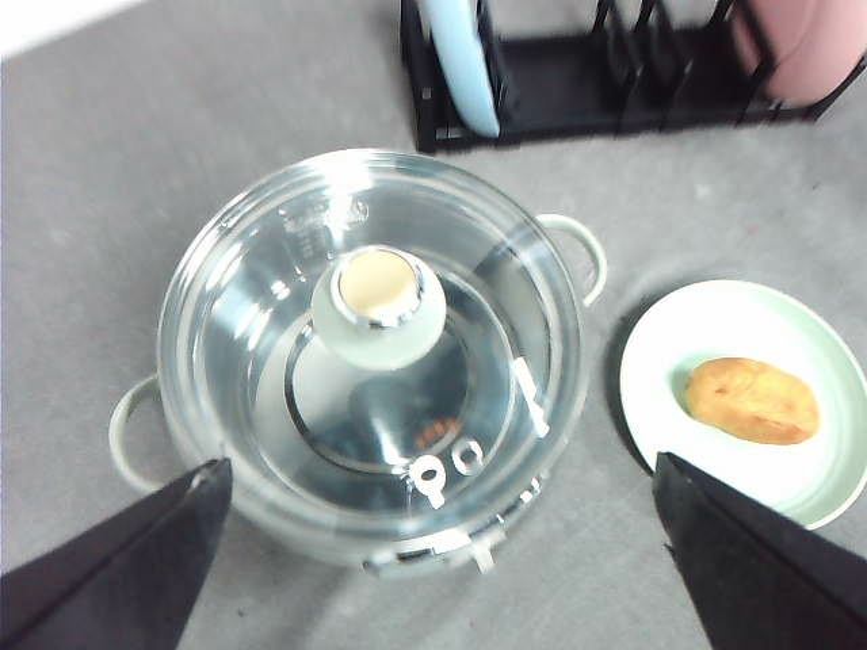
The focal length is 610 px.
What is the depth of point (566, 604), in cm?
43.5
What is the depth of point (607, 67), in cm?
60.7
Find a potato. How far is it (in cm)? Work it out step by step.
Position in the image: (748, 398)
Endpoints: (741, 438), (766, 364)
Size in pixels = √((766 − 741)² + (438 − 364)²) = 78 px
Real size ≈ 5.9 cm
Distance = focal length × real size / size in pixels = 610 × 5.9 / 78 = 46.1 cm
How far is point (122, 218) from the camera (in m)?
0.53
